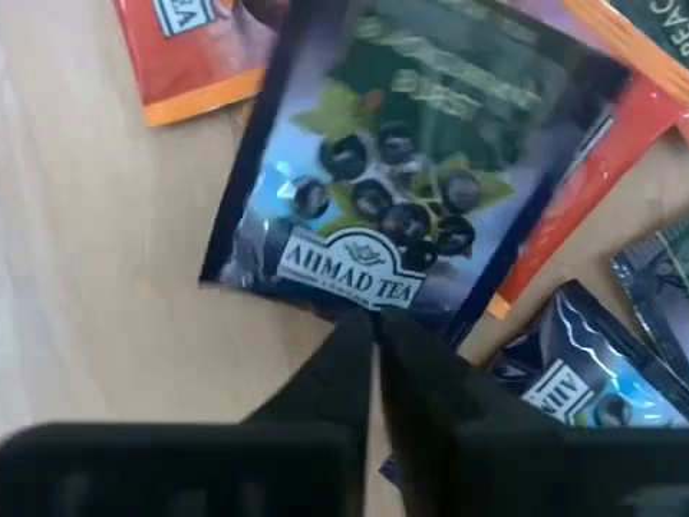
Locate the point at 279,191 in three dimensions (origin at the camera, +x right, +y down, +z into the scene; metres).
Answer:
(-0.013, -0.013, 0.091)

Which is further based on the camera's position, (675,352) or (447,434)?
(675,352)

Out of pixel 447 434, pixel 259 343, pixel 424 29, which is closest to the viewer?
pixel 447 434

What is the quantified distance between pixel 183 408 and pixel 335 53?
8.5 centimetres

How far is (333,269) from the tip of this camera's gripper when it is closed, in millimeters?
24

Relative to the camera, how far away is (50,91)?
9.9cm

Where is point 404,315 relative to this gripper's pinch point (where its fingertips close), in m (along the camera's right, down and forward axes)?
(0.005, -0.006, -0.010)

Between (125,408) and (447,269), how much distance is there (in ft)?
0.267

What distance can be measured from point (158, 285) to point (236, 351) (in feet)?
0.076

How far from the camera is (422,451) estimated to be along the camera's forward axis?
0.241 ft

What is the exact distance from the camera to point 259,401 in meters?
0.108

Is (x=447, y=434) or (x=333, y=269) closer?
(x=447, y=434)

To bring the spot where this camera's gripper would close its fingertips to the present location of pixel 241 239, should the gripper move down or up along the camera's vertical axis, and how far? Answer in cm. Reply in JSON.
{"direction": "up", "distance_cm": 2.2}

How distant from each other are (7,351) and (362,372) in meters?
0.089

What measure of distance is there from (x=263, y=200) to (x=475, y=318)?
0.051m

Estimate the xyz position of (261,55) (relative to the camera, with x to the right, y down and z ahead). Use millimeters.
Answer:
(-17, -42, 95)

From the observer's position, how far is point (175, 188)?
0.334 feet

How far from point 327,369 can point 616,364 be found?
69 mm

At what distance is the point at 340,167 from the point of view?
90 millimetres

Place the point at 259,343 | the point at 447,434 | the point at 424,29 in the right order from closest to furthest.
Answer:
1. the point at 447,434
2. the point at 424,29
3. the point at 259,343

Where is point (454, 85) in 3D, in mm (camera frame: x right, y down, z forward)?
(21, -33, 89)

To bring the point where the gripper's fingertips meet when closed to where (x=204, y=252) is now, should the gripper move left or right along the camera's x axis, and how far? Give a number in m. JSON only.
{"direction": "left", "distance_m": 0.039}

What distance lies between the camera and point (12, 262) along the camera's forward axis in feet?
0.340

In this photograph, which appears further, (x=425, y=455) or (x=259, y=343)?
(x=259, y=343)

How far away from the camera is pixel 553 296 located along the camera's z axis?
4.05 inches

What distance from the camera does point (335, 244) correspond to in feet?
0.305

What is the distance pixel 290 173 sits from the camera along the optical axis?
0.090 m
